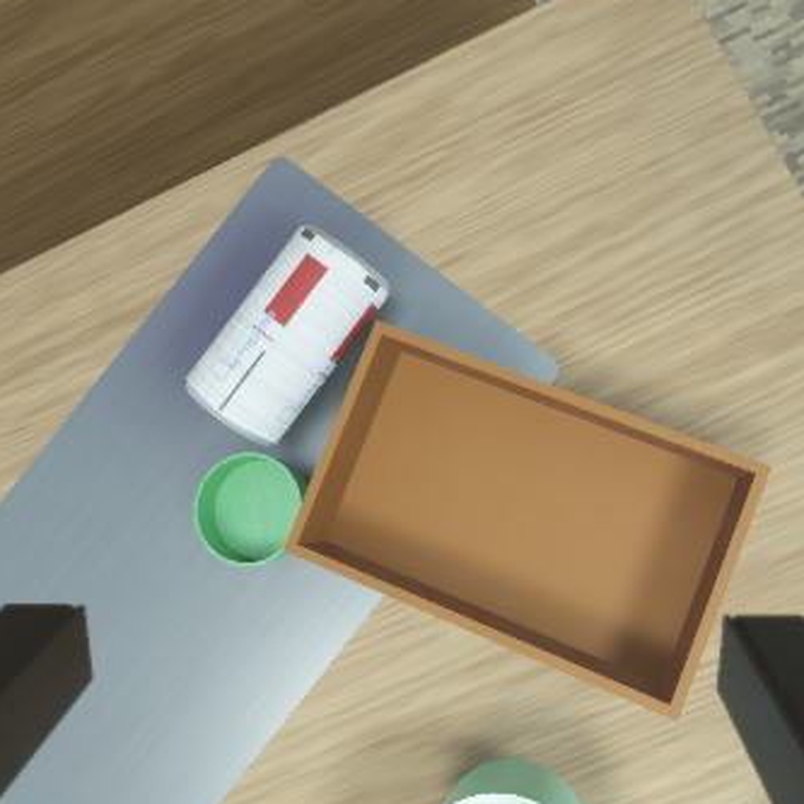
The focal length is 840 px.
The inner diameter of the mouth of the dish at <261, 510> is 0.06 m.
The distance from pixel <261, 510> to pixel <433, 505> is 0.11 m.
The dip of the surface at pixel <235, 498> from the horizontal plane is 0°.
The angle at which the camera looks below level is 76°.
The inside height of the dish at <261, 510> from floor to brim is 0.02 m.
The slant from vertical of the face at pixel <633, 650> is 90°.
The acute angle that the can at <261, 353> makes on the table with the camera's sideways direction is 52°.
